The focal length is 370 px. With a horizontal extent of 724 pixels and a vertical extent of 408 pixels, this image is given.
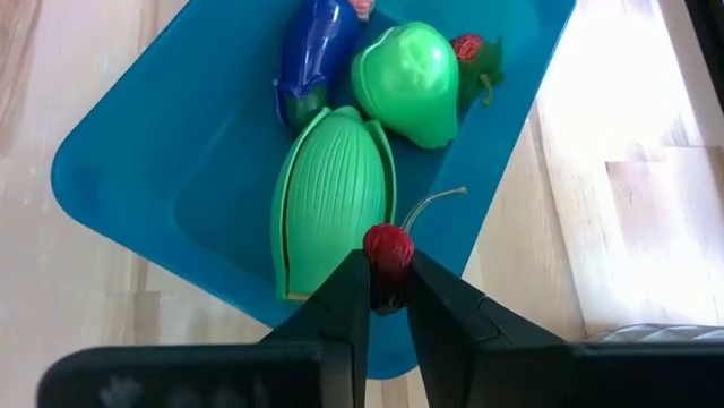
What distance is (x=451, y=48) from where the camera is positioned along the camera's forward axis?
17.1 cm

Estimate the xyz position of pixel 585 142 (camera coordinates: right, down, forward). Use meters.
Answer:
(0.133, -0.034, 0.218)

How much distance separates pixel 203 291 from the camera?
16.6cm

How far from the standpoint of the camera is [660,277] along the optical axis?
20.2cm

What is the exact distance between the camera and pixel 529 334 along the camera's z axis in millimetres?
60

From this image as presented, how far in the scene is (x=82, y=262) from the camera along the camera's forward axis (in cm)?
16.1

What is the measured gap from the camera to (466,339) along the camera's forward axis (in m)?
0.062

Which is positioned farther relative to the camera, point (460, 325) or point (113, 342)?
point (113, 342)

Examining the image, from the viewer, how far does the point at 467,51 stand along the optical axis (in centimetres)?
18.0

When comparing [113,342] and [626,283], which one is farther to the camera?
[626,283]

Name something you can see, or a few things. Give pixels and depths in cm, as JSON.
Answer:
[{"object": "small red cherry", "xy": [388, 252], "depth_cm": 9.6}]

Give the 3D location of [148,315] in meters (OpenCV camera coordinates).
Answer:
(-0.093, 0.050, 0.160)

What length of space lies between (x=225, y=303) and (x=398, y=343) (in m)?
0.088

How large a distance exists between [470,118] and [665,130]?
0.140 metres

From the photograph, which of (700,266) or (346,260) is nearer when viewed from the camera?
(346,260)

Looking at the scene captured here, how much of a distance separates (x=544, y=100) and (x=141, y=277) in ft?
0.774

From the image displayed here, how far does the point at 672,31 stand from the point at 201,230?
32.6 centimetres

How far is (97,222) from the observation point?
0.119 metres
